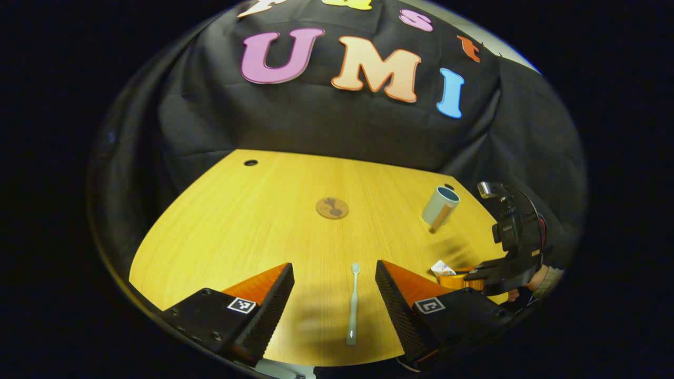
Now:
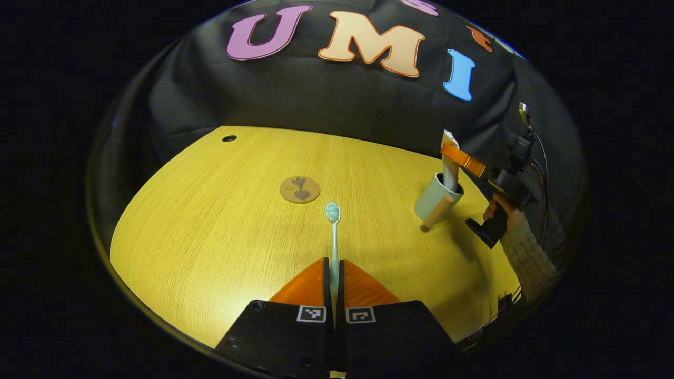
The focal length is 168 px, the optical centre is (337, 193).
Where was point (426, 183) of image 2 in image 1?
[429, 195]
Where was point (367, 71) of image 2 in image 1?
[373, 99]
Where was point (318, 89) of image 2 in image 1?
[331, 117]
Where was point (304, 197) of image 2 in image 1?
[338, 214]
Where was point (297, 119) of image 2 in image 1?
[312, 144]
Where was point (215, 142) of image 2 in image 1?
[237, 166]
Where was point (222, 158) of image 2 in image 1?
[252, 182]
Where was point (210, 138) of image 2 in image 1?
[230, 161]
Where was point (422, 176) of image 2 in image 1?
[424, 189]
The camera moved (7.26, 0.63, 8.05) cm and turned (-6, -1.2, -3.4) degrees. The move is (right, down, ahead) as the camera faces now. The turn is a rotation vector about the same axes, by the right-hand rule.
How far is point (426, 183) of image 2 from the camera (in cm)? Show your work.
Same point in image 1: (429, 195)
Lens distortion: too large to triangulate
Depth by eye ≈ 45.3 cm
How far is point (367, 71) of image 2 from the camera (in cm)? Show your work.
Same point in image 1: (373, 99)
Lens distortion: too large to triangulate
Depth by eye ≈ 40.2 cm
